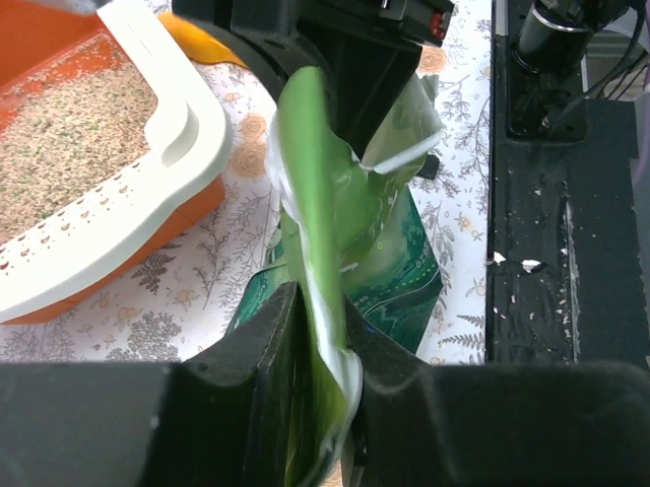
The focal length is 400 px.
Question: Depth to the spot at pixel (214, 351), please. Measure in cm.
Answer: 8.5 cm

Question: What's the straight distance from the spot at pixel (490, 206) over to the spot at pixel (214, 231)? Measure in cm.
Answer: 26.3 cm

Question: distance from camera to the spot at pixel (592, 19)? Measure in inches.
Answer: 12.8 in

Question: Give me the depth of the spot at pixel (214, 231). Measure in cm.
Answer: 39.0 cm

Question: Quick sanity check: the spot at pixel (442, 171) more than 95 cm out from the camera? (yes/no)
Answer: no

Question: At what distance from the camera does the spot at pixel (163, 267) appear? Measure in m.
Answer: 0.384 m

